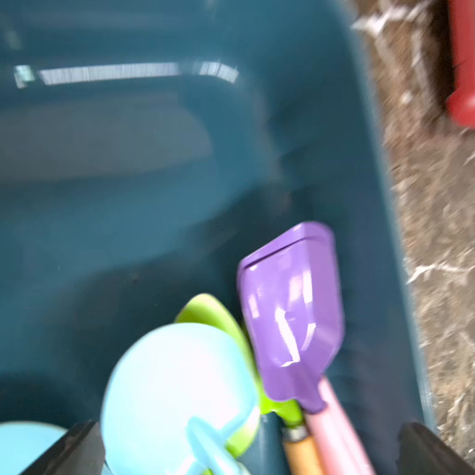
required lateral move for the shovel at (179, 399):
left
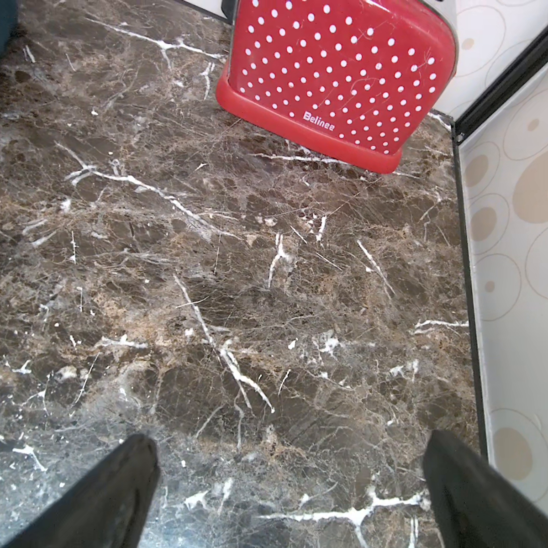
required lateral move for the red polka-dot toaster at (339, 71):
right
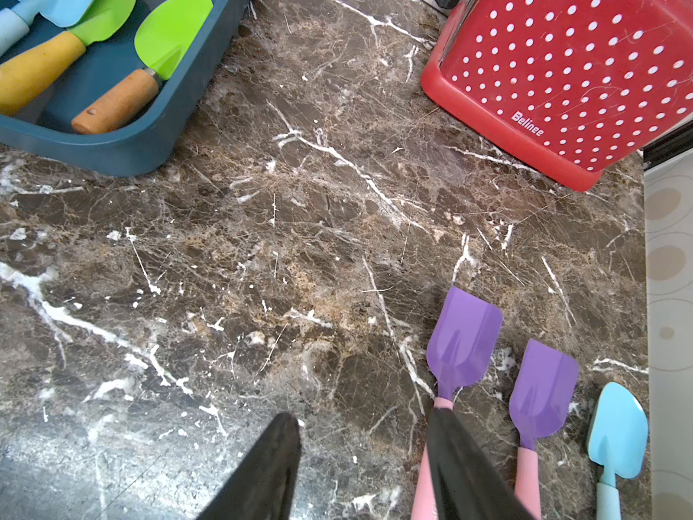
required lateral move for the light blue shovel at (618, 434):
right
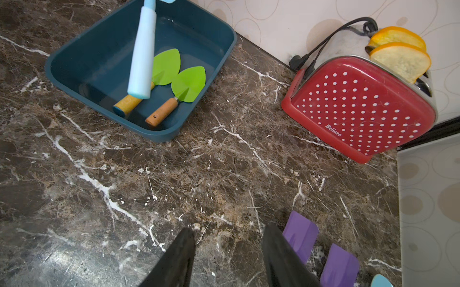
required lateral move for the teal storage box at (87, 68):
left
